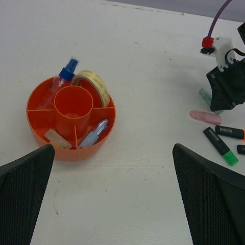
The lateral offset of the blue-capped bottle near (x=62, y=76) from the gripper fingertips is 3.6 inches left.
The range from the camera to the orange tub near (x=70, y=150) is 12.4 inches.
The side offset from the fingertips to the blue bar near (x=94, y=133) works out to 1.7 inches left.
